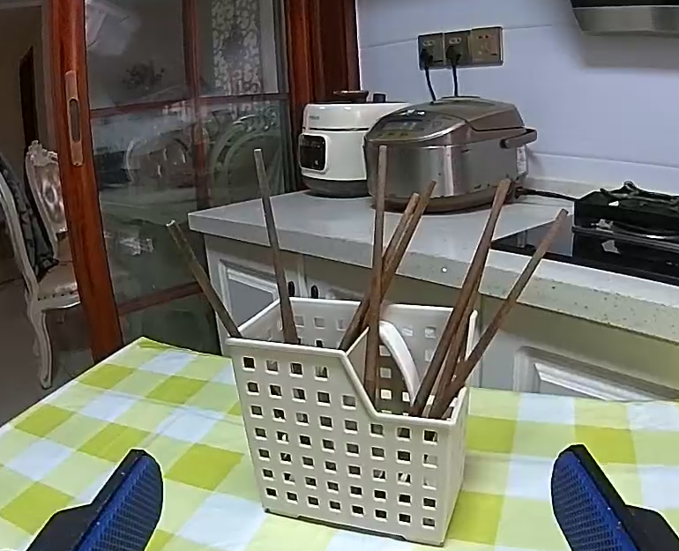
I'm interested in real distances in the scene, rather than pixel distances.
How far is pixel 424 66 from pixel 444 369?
120.2cm

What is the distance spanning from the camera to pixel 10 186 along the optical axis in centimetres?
197.2

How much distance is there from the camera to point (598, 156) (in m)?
1.083

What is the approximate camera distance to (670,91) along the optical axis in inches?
36.00

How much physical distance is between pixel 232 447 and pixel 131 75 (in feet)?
3.598

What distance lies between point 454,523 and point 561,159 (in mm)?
1005

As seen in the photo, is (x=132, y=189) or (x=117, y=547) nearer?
(x=117, y=547)

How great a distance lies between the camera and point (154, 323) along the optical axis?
141.5 centimetres

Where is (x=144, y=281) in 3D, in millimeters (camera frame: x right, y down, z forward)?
(-513, 11, 1369)

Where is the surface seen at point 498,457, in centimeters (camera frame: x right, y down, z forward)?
(13.6, 15.5, 43.4)

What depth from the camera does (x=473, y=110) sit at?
39.21 inches

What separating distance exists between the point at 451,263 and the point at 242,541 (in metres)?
0.462

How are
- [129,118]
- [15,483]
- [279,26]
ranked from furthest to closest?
[279,26] → [129,118] → [15,483]

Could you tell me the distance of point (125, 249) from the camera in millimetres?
1314

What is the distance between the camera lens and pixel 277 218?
1096mm

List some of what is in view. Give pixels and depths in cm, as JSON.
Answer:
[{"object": "white spoon", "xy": [399, 353], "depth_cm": 36.8}]

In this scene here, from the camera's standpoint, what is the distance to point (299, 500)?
1.208ft

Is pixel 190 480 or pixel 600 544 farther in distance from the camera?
pixel 190 480
